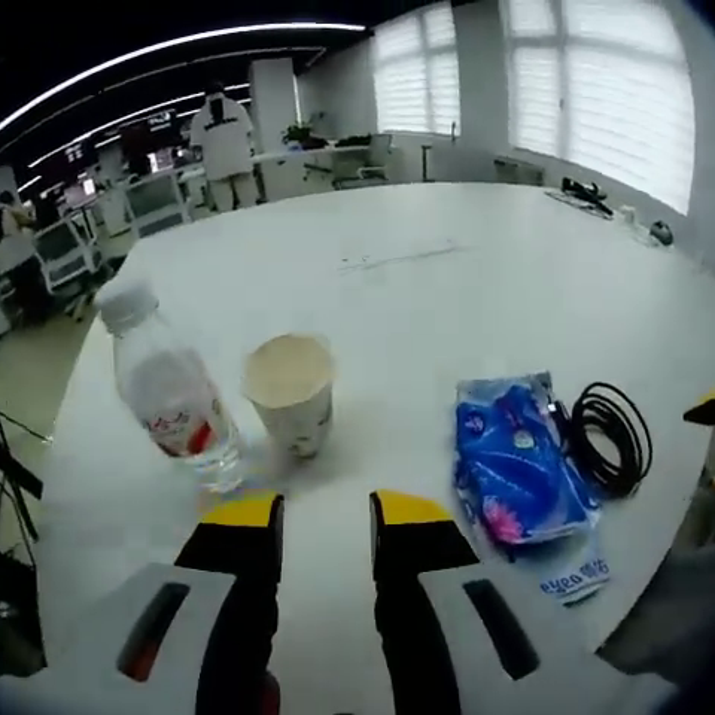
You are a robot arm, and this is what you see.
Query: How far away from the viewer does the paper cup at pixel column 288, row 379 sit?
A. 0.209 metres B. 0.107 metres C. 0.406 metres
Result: A
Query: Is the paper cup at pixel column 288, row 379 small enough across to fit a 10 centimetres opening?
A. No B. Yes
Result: B
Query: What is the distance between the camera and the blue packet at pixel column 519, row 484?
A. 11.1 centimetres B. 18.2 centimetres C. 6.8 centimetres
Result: B
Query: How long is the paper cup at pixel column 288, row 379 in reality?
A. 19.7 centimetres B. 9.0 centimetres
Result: B
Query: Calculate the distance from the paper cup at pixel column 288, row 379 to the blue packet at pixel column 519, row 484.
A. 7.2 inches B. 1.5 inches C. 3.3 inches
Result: A
